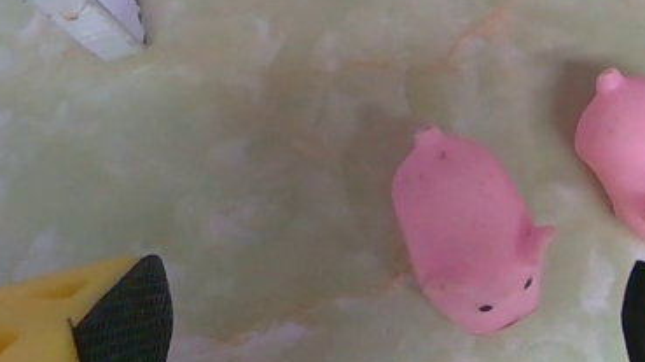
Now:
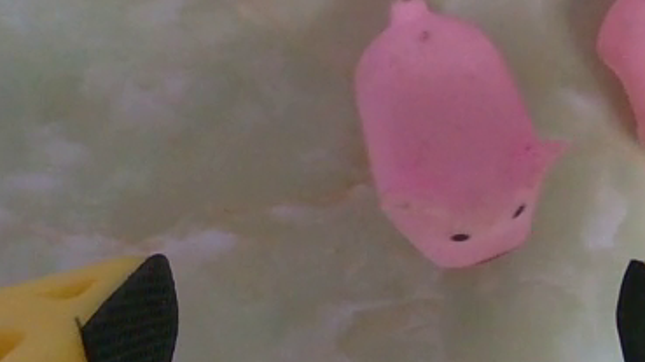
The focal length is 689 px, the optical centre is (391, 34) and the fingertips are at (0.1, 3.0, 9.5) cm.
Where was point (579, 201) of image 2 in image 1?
[575, 272]
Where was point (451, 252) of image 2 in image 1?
[480, 321]
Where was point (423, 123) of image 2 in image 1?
[448, 221]
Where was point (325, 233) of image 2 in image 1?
[378, 317]
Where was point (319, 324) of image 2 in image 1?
out of view
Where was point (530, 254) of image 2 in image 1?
[541, 319]
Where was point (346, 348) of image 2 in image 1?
out of view
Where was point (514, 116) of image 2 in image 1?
[516, 208]
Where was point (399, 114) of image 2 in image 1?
[428, 215]
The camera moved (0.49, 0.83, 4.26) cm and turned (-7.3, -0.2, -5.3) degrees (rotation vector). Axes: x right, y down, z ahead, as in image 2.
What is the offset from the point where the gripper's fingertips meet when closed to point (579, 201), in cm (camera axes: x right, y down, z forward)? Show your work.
Match in image 1: (575, 272)
Lens distortion: small
Corrected for the turn = (575, 272) rotated by (7.3, 0.2, 5.3) degrees = (553, 193)
Disparity in x = 553 - 579 = -26 px
Pixels from centre = 553 - 391 = 162 px
Depth = (focal length · move right - pixels from centre · move ahead) / disparity = (689 · 0.49 - 162 · 4.26) / (-26) = (337.61 - 690.12) / (-26) = -352.51 / (-26) = 13.6 cm
Right of the camera = (x - centre x) · depth / focal length = (579 - 391) · 13.6 / 689 = 3.7 cm
Down from the camera = (y - centre y) · depth / focal length = (201 - 34) · 13.6 / 689 = 3.3 cm
From the fingertips = (right, down, depth) - fingertips = (3.7, 3.3, 13.6) - (0.1, 3.0, 9.5) = (3.6, 0.3, 4.1) cm
Between the fingers? no
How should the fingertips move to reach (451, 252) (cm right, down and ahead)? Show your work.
Match in image 1: (480, 321)
Lens distortion: small
Corrected for the turn = (480, 321) rotated by (7.3, 0.2, 5.3) degrees = (457, 230)
Disparity in y = 230 - 252 = -22 px
Pixels from centre = 230 - 34 = 196 px
Depth = (focal length · move down - pixels from centre · move ahead) / disparity = (689 · 0.83 - 196 · 4.26) / (-22) = (571.87 - 834.96) / (-22) = -263.09 / (-22) = 12.0 cm
Right of the camera = (x - centre x) · depth / focal length = (451 - 391) · 12.0 / 689 = 1.0 cm
Down from the camera = (y - centre y) · depth / focal length = (252 - 34) · 12.0 / 689 = 3.8 cm
From the fingertips = (right, down, depth) - fingertips = (1.0, 3.8, 12.0) - (0.1, 3.0, 9.5) = (0.9, 0.8, 2.5) cm
Between the fingers? no
